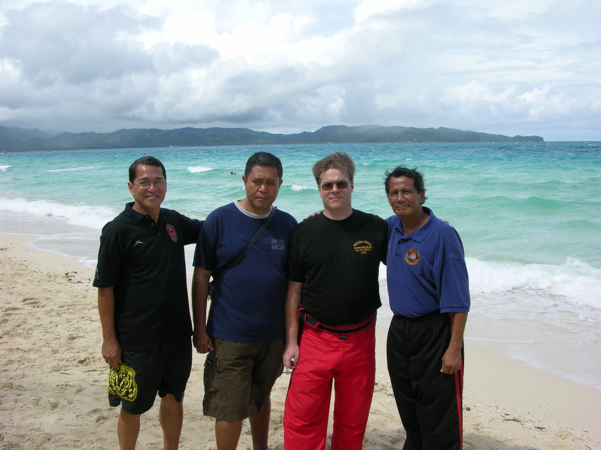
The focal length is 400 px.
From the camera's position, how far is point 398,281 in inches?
104

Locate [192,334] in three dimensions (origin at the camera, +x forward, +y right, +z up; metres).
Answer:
(3.00, -0.81, -0.82)

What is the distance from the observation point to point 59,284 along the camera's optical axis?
270 inches

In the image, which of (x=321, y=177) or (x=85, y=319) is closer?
(x=321, y=177)

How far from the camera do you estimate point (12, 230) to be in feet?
37.9

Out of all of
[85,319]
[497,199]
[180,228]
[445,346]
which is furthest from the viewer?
[497,199]

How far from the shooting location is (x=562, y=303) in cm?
673

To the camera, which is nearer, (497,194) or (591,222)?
(591,222)

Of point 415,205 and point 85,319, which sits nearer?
point 415,205

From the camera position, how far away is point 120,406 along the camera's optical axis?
3586 millimetres

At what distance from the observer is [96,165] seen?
4572 centimetres

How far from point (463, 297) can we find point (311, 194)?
1808cm

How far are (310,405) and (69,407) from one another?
7.54 feet

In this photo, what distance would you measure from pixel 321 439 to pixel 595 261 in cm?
935

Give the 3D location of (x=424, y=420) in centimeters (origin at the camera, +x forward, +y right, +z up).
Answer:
(258, 80, -126)

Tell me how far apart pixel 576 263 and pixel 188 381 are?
8.91m

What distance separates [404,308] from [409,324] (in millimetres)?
104

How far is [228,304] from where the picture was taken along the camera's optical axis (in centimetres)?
279

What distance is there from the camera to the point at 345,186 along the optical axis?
2773 mm

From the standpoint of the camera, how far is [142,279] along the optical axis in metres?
2.66

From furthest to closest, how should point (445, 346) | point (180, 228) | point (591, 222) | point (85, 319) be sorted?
1. point (591, 222)
2. point (85, 319)
3. point (180, 228)
4. point (445, 346)

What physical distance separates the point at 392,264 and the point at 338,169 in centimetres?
75

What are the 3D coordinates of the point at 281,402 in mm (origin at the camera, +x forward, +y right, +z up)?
(3996, -185, -1765)
